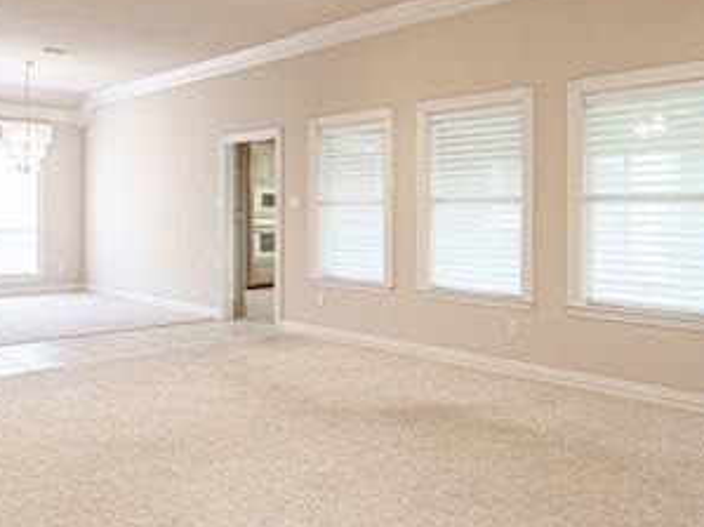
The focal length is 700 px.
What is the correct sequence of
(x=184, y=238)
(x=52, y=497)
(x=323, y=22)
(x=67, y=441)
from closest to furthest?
(x=52, y=497) → (x=67, y=441) → (x=323, y=22) → (x=184, y=238)

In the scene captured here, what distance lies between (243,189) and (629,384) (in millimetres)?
4723

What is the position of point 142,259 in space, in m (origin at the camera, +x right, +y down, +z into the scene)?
(-2.74, -0.06, 9.05)

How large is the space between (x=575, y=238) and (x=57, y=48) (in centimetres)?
554

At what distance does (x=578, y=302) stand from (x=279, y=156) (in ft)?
11.1

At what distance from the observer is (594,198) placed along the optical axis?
190 inches

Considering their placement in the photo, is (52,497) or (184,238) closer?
(52,497)

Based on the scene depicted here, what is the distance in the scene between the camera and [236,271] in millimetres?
7876

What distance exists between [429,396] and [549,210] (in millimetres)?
1569

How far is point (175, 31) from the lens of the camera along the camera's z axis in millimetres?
6414

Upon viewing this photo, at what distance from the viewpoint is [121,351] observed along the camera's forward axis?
6.03 m

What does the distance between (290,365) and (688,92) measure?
3402 mm

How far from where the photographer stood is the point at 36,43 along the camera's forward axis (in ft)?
22.6

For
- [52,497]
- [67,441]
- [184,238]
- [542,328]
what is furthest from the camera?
[184,238]

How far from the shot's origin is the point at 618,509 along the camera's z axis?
3.05 metres

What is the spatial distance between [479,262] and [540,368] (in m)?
0.91

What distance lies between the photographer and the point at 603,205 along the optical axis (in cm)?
480

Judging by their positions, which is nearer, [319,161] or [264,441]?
[264,441]

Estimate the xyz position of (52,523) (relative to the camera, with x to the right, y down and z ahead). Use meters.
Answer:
(-1.18, 1.02, 2.81)

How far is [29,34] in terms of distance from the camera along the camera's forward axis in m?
6.50

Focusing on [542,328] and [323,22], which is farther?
[323,22]

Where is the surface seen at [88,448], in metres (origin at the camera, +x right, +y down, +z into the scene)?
(-1.37, 0.94, 3.66)

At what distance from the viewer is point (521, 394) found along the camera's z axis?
4.77 m
